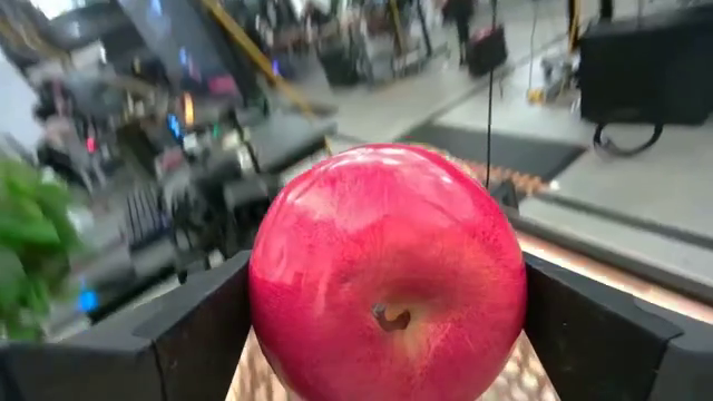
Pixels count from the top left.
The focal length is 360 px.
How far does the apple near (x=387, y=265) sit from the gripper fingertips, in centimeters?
3.0 centimeters
